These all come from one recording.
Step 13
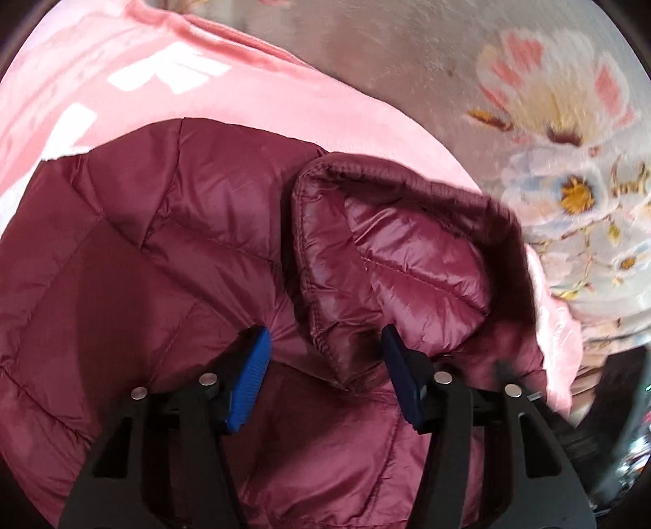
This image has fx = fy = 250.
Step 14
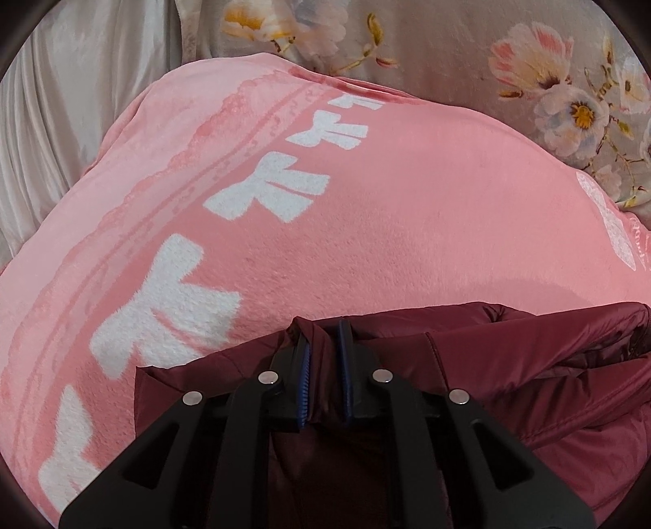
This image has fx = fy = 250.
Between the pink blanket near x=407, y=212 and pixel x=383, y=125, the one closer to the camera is the pink blanket near x=407, y=212.
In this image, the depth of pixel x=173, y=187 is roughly 229 mm.
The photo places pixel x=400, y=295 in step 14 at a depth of 155 mm.
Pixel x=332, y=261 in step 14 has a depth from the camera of 170 mm.
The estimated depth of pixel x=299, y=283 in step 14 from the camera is 157 mm.
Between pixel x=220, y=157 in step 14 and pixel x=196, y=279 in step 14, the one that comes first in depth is pixel x=196, y=279 in step 14.
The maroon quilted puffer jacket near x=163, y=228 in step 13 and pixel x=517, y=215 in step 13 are 441 mm apart.
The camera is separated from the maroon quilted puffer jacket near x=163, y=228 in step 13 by 94 mm.
